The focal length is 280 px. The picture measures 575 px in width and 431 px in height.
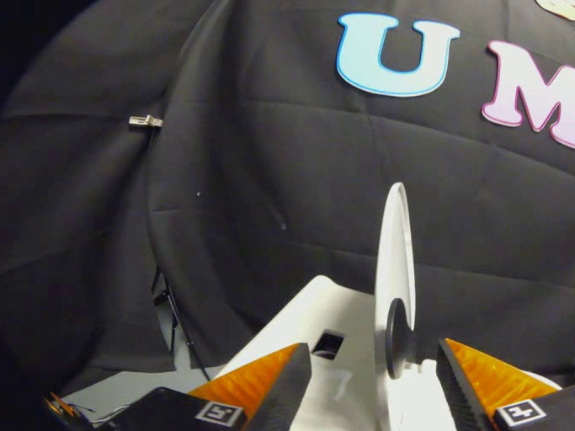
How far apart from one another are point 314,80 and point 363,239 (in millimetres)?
499

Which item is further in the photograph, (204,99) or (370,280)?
(204,99)

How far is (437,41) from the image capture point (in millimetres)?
524

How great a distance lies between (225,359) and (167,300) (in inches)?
13.25

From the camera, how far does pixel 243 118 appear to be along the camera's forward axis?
2.404 feet

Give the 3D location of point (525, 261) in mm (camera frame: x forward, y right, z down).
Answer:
(518, 618, 136)

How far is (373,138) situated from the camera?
0.624m

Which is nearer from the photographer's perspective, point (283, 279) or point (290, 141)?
point (290, 141)

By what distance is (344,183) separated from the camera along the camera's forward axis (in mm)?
662

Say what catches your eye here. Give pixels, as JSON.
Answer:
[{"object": "toilet lid", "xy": [394, 282]}]

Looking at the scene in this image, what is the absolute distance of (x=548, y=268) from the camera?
49.1 centimetres

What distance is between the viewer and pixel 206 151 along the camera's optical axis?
0.798m

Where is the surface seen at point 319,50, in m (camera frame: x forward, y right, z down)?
(0.636, 0.042, -0.520)

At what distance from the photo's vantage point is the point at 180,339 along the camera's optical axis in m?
0.969

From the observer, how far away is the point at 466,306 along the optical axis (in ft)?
1.944

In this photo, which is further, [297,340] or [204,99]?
[204,99]

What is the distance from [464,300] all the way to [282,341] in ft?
1.864

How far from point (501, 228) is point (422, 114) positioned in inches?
15.45
